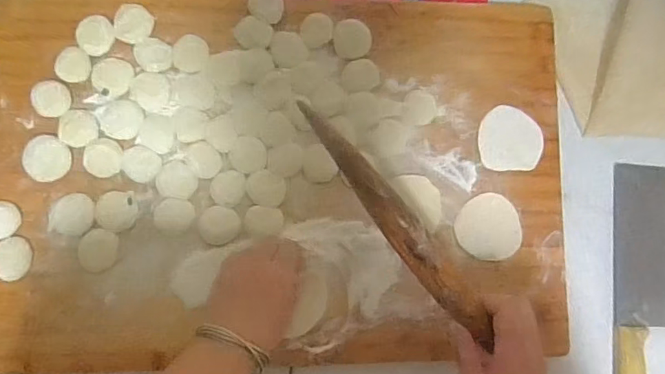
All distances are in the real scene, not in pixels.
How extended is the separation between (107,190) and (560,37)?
0.521m

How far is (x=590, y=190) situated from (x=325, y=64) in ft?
1.090

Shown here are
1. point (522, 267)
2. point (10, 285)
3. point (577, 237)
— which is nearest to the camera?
point (10, 285)

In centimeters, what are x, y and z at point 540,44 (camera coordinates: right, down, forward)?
(22.6, -15.5, 55.2)

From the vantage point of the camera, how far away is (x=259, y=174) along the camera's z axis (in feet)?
1.613

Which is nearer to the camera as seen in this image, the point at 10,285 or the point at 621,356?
the point at 10,285

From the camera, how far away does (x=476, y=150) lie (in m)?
0.525

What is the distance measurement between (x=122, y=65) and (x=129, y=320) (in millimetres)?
244

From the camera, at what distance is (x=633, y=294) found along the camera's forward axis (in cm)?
55.3

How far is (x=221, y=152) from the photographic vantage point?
489mm

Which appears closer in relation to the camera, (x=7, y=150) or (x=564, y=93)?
(x=7, y=150)

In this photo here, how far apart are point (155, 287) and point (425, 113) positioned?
12.49 inches

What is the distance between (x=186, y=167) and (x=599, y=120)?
44.9 centimetres

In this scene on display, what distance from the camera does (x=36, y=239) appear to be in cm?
46.5

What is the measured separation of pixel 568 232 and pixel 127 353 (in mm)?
486

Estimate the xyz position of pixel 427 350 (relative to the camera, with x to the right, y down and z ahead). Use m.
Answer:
(0.094, 0.162, 0.496)

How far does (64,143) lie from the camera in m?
0.474

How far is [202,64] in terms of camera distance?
0.497 m

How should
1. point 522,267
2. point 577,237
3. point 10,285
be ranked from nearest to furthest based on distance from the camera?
point 10,285
point 522,267
point 577,237

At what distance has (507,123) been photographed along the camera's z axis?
1.745ft

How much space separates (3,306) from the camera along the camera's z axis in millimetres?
454

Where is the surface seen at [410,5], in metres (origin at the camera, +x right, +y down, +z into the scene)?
(0.082, -0.190, 0.533)

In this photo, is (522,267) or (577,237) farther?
(577,237)
